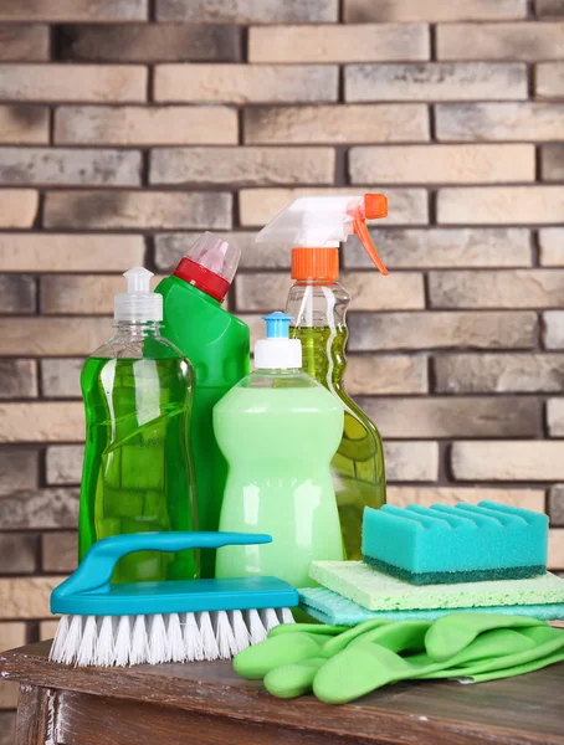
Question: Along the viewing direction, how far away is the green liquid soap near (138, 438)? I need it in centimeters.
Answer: 101.4 centimeters

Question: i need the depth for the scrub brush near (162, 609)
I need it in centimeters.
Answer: 90.7 centimeters

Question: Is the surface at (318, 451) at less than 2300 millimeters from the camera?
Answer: yes

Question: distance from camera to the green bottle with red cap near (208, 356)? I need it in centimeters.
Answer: 107.6 centimeters

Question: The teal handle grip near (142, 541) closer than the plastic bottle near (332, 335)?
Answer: yes

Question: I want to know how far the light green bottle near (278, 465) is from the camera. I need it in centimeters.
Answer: 101.7 centimeters

